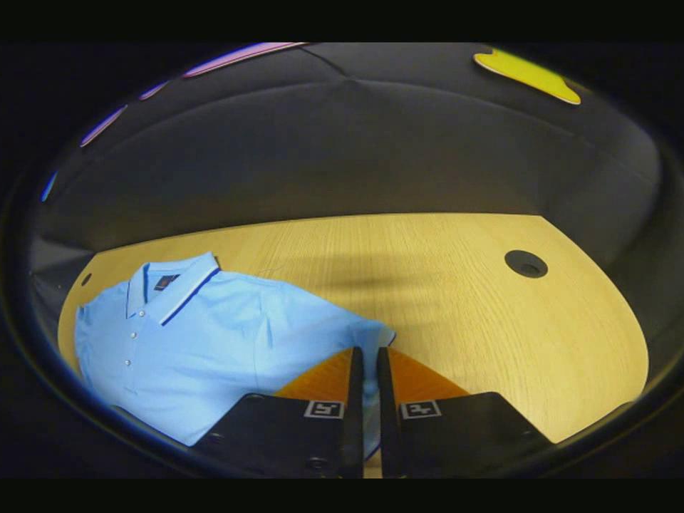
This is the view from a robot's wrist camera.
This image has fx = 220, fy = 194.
The straight-line distance between point 399,277 and the sleeve at 367,338 is 8.2 cm.
By my estimate, the sleeve at 367,338 is 15.1 cm from the camera.
Relative to the camera, point 358,123 sits at a depth of 19.3 cm.
Seen from the camera, point 399,277 lies further off than point 335,412 by about 14.8 cm.
Along the camera's viewing axis, point 249,174 is 25.0 cm out.
From point 328,373 to point 358,123 it is 25.9 cm.
Looking through the camera, point 296,363 is about 14.3 cm away.
Measured from the camera, the closer of point 328,373 and point 501,271 is point 328,373.
